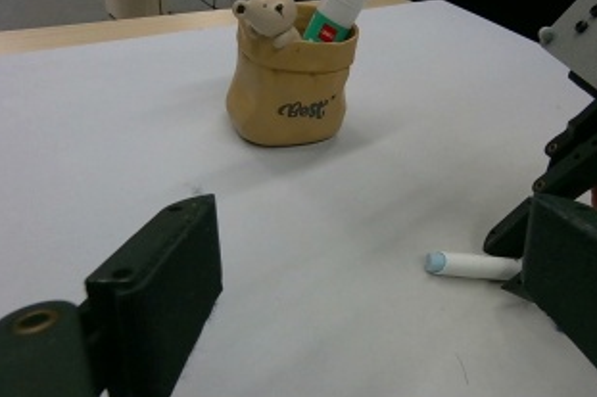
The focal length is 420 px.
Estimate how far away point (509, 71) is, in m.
0.469
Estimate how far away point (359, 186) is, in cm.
27.1
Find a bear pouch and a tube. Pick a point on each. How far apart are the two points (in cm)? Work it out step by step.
Bear pouch: pixel (288, 93), depth: about 25.8 cm
Tube: pixel (336, 6), depth: about 25.6 cm
Offset across the image: about 6.1 cm
Depth offset = 25.8 - 25.6 = 0.2 cm
Distance = sqrt(offset across the image^2 + depth offset^2) = sqrt(6.1^2 + 0.2^2) = 6.1 cm
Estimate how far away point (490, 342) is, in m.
0.198
